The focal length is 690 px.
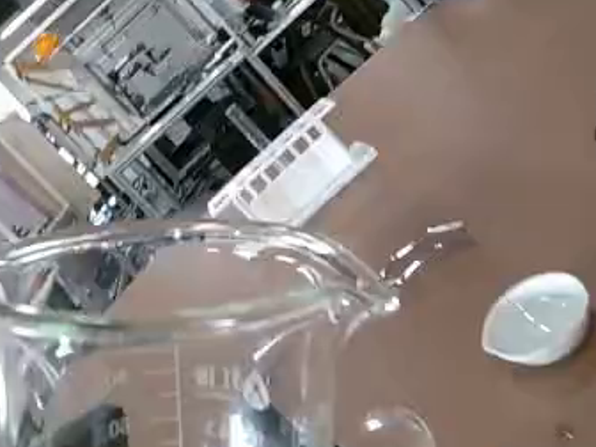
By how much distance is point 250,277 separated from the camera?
0.583ft

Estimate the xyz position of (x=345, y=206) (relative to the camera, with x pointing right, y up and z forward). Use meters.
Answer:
(0.057, 0.023, 0.874)

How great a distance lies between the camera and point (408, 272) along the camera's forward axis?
2.061ft

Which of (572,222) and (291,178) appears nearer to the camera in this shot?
(572,222)

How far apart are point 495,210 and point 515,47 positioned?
35.2 cm

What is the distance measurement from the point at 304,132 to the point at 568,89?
0.359m

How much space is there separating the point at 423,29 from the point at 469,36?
262 mm

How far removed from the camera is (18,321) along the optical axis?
11.7cm

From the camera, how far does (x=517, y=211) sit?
0.582 m

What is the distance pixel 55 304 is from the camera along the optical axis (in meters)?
0.159

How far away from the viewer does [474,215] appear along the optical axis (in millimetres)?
629

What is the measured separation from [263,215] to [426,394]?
0.496 metres

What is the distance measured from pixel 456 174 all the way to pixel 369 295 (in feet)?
1.951

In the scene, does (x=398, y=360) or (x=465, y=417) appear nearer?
(x=465, y=417)

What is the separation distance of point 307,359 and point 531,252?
43.1cm

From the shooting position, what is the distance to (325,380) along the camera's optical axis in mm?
135

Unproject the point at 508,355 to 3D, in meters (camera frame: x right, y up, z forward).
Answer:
(0.122, -0.076, 0.424)

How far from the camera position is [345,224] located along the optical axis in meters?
0.827

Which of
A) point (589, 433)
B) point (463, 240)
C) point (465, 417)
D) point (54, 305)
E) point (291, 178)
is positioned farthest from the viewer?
point (291, 178)

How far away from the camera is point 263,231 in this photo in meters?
0.202

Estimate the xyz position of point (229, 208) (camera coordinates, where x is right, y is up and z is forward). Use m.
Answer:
(-0.094, 0.022, 0.937)

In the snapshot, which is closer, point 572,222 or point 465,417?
point 465,417

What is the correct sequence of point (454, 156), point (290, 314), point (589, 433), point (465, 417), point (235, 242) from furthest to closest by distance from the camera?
point (454, 156), point (465, 417), point (589, 433), point (235, 242), point (290, 314)
